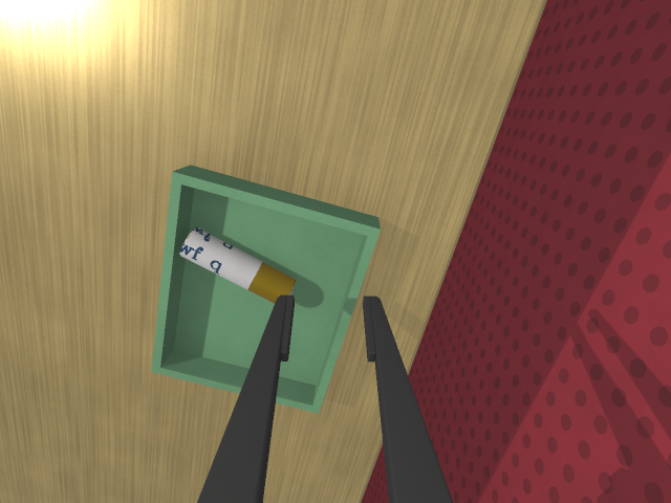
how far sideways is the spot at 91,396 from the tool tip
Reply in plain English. The lateral shift required before the jaws line up with the spot at 91,396 is 137 millimetres to the left.
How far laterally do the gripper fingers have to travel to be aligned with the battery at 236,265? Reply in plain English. The arm's lateral step to align the jaws with the battery at 236,265 is 40 millimetres to the left.
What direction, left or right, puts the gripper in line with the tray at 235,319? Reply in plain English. Aligning the TCP with the tray at 235,319 requires a shift to the left.
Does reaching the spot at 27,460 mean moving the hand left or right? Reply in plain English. To center on the spot at 27,460, the arm must translate left.
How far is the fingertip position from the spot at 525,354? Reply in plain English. From the fingertips, the distance to the spot at 525,354 comes to 387 millimetres.
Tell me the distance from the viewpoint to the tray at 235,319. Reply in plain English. By my estimate, the tray at 235,319 is 186 millimetres from the camera.
